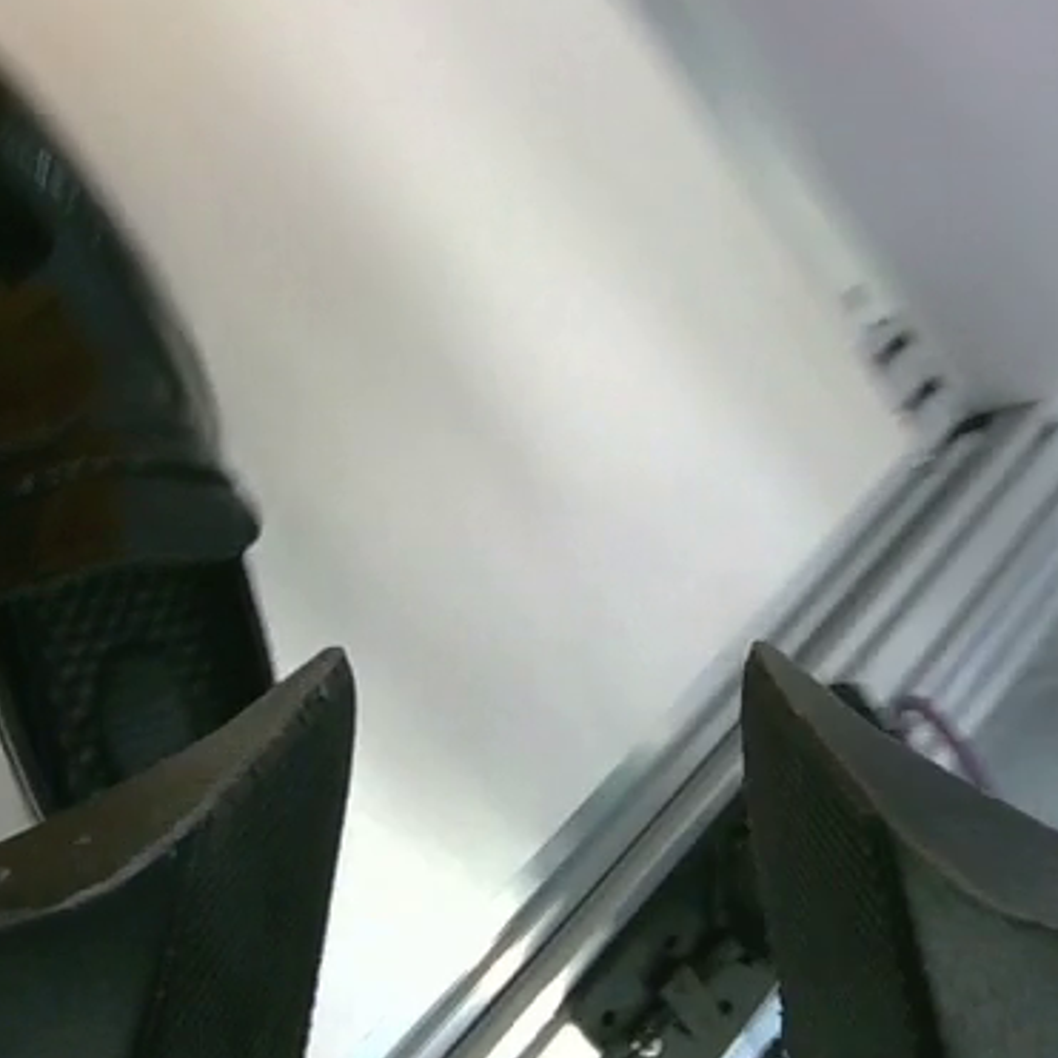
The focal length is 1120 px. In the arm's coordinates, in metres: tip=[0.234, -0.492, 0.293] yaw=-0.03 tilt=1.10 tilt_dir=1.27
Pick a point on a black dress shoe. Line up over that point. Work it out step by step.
Black dress shoe: pixel (44, 394)
Where the gripper would land: (191, 692)
Offset right in the picture ≈ -0.057 m
Offset up in the picture ≈ 0.088 m
Picture right, in the arm's axes = (cos(yaw), sin(yaw)) = (cos(-0.03), sin(-0.03)) = (1.000, -0.030)
Picture up, in the arm's axes = (-sin(yaw), cos(yaw)) = (0.030, 1.000)
Move = offset right * picture right + offset up * picture up = -0.057 * (1.000, -0.030) + 0.088 * (0.030, 1.000) = (-0.054, 0.090) m
Goal = tip + move = (0.234, -0.492) + (-0.054, 0.090) = (0.180, -0.402) m
Length of the move = sqrt((-0.054)^2 + 0.090^2) = 0.105 m
Already lined up (within 0.02 m)? 0.105 >= 0.02, so no
